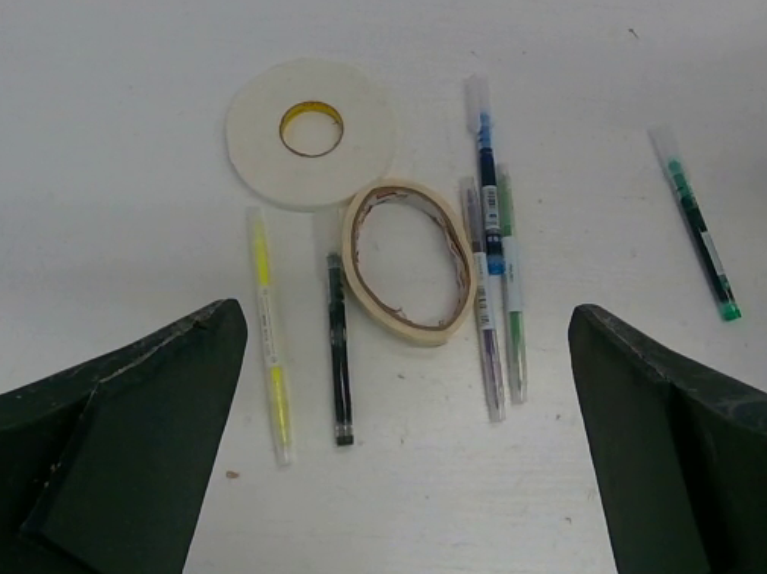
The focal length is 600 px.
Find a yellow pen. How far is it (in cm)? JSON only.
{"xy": [271, 322], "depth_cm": 34.5}
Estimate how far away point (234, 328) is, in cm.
14.6
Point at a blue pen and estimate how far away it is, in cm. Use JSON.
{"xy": [476, 87], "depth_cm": 41.8}
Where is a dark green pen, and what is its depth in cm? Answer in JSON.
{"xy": [665, 145], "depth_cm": 41.7}
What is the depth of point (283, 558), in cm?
30.9
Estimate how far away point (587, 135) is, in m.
0.414
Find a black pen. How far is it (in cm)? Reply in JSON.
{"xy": [337, 304], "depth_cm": 35.2}
